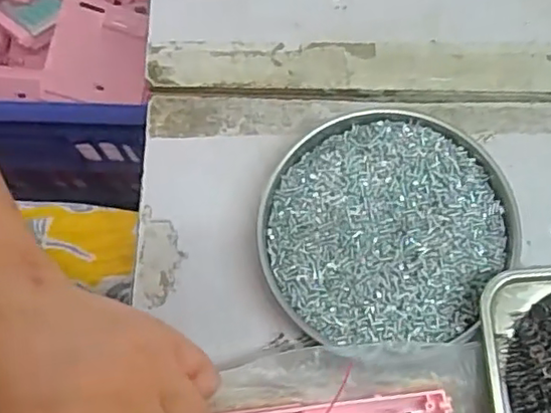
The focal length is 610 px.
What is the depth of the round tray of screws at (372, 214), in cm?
32.9
